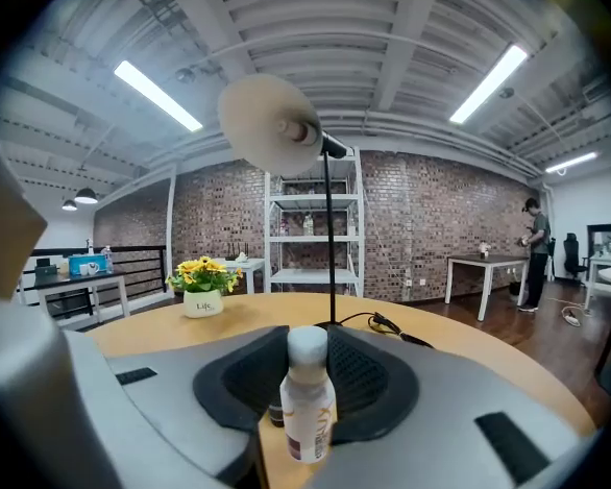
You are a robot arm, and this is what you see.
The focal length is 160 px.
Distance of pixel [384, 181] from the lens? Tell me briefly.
Estimated at 213 centimeters.
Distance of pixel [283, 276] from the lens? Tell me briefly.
Estimated at 172 centimeters.
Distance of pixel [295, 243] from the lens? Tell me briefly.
Estimated at 226 centimeters.
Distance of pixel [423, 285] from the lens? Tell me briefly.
Estimated at 203 centimeters.
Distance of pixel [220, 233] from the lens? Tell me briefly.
Estimated at 241 centimeters.
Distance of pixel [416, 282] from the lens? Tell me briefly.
Estimated at 205 centimeters.
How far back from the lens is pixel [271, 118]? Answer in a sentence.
Pixel [271, 118] sits about 18 centimeters away.
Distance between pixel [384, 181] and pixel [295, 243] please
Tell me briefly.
Looks like 162 centimeters.
